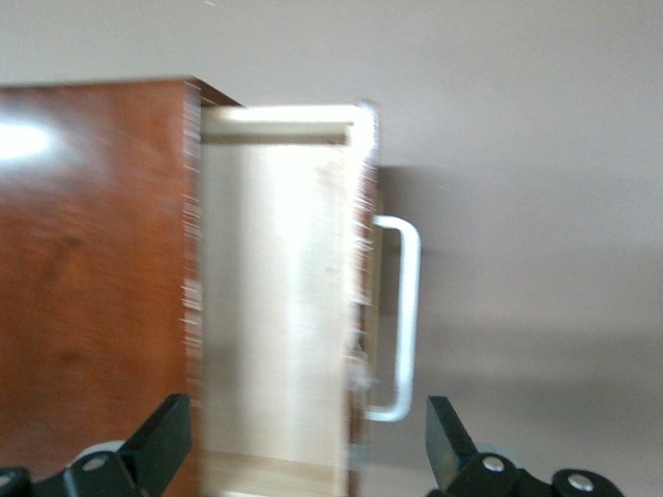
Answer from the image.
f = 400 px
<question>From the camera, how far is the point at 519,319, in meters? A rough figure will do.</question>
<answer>0.44 meters or so.</answer>
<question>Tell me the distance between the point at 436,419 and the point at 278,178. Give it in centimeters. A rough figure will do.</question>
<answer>Estimated: 25 centimeters.</answer>
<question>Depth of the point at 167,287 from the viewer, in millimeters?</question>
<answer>Its depth is about 288 millimeters.</answer>
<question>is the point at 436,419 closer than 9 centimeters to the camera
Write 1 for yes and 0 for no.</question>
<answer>0</answer>
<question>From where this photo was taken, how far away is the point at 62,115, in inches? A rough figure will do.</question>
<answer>Roughly 12 inches from the viewpoint.</answer>
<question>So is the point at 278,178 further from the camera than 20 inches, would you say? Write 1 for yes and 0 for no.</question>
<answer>0</answer>
